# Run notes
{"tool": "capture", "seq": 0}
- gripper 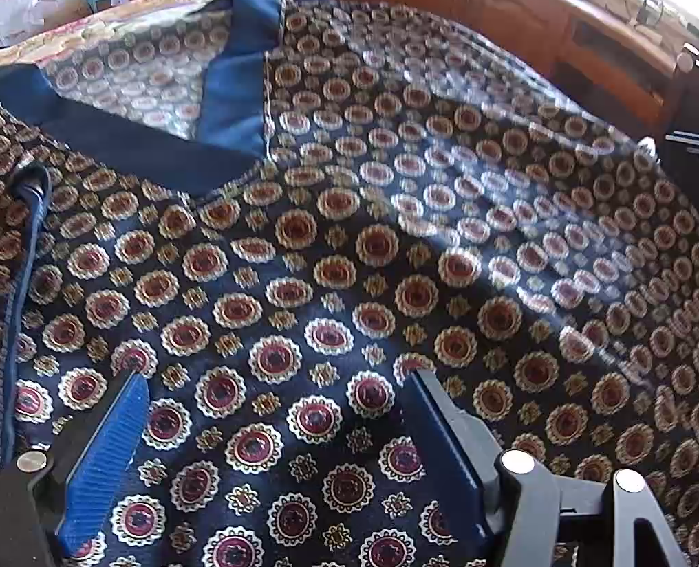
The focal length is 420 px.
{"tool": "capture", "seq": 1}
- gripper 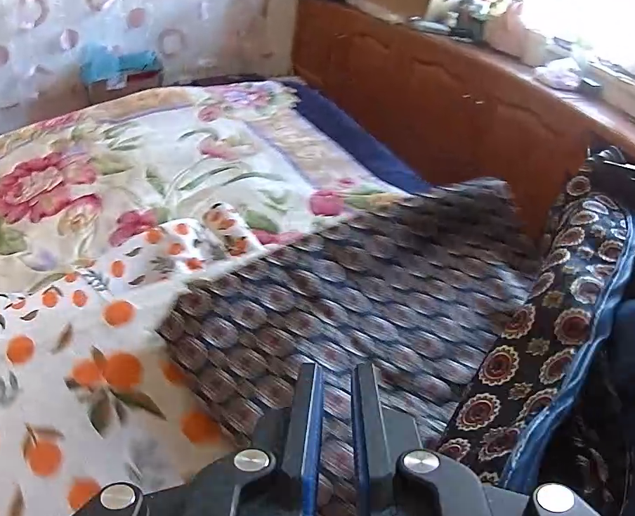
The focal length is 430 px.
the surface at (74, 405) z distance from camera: 8 inches
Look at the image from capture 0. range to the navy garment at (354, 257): 6 inches
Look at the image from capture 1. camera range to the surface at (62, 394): 8 inches
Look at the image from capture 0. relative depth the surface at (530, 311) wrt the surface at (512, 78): -5 inches
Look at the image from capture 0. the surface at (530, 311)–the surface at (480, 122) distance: 5 inches
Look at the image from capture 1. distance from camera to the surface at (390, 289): 10 inches
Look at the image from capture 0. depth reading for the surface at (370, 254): 6 inches
